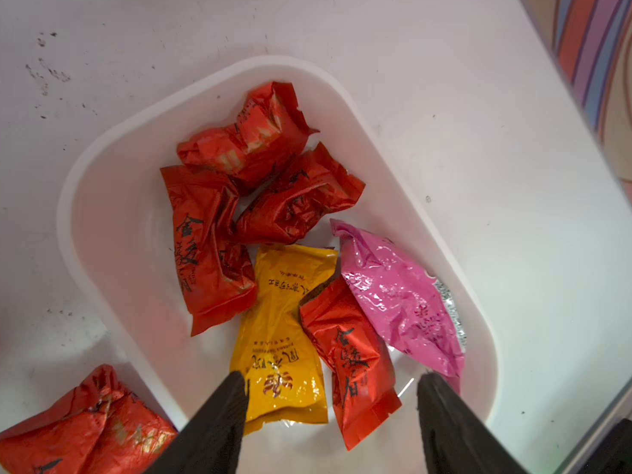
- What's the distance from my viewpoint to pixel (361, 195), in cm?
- 20.8 cm
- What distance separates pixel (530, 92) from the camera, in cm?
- 27.8 cm
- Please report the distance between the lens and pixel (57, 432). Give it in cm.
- 15.5 cm
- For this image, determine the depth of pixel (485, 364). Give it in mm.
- 185 mm
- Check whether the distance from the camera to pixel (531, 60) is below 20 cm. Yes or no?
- No
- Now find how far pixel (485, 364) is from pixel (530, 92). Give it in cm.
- 26.0 cm
